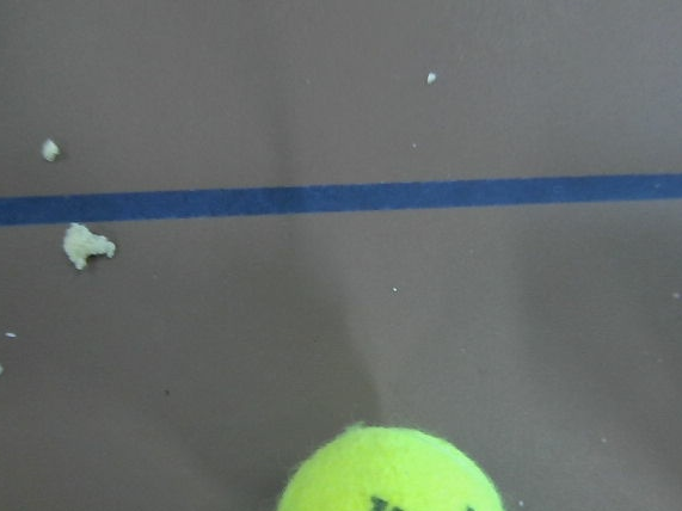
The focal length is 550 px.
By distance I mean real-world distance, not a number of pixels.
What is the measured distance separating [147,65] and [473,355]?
15.7 cm

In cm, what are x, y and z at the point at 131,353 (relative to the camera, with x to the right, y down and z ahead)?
(-7.4, 3.5, 19.8)

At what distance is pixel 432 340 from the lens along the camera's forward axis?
20.5 centimetres

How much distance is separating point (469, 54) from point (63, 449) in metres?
0.20

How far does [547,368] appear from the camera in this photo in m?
0.21

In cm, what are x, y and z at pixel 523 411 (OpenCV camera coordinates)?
(6.9, 5.9, 20.8)

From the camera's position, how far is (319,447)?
20.4 cm

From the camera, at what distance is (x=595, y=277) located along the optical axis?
20.8cm

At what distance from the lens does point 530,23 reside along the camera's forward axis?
203 millimetres

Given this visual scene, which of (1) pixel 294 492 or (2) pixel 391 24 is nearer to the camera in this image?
(1) pixel 294 492

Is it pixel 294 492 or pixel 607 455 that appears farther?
pixel 607 455

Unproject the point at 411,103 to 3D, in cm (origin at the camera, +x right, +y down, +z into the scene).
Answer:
(2.6, -5.5, 20.1)

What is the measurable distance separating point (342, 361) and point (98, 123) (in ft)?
0.39

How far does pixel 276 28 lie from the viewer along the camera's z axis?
197mm

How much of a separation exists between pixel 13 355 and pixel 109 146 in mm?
80

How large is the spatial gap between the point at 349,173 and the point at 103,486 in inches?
5.62

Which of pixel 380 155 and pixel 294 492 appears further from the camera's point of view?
pixel 380 155

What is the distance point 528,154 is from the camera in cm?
20.5

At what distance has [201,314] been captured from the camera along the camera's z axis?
7.84 inches

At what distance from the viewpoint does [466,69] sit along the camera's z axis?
0.20m
